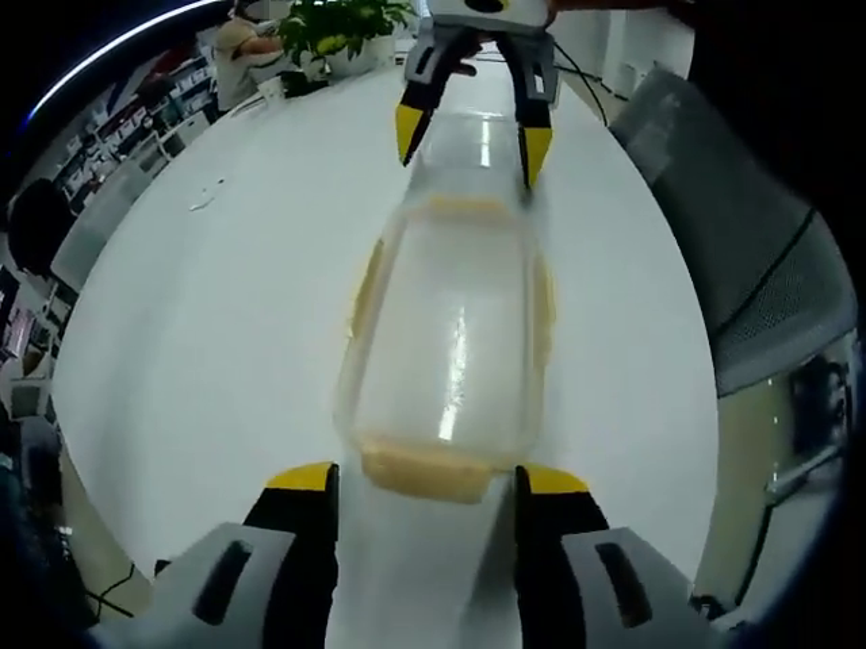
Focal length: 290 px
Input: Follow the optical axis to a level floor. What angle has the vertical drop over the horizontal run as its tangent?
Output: 62 degrees
